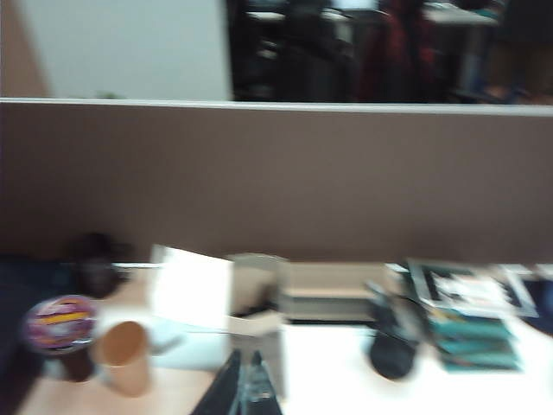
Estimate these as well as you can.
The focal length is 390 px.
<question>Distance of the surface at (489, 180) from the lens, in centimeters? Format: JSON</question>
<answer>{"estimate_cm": 67.8}</answer>
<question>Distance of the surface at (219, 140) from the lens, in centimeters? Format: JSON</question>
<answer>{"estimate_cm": 62.3}</answer>
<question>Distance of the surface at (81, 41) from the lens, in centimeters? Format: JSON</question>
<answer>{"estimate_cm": 160.5}</answer>
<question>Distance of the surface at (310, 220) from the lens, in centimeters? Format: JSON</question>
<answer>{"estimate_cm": 72.0}</answer>
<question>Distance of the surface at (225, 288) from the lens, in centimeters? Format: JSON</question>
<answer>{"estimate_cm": 53.6}</answer>
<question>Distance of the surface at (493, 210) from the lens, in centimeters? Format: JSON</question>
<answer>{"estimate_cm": 71.5}</answer>
